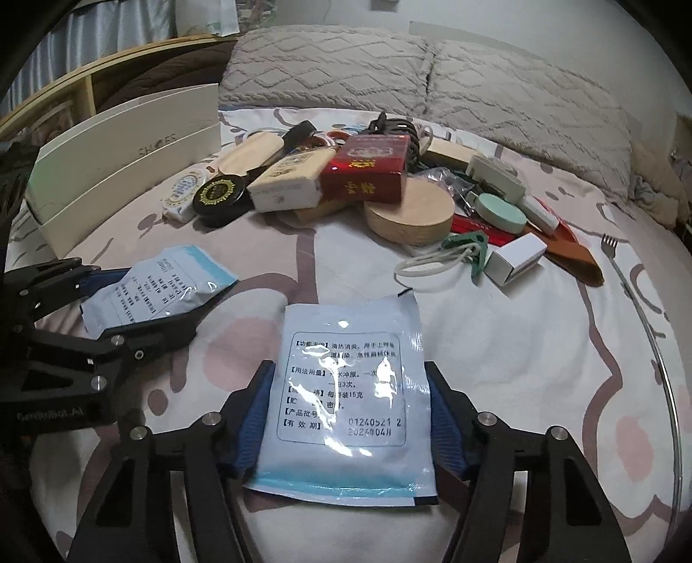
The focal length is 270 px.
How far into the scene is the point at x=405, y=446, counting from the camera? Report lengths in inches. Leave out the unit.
3.3
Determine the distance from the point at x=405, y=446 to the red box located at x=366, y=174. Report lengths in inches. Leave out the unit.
6.1
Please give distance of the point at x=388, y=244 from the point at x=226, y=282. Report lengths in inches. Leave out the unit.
4.1
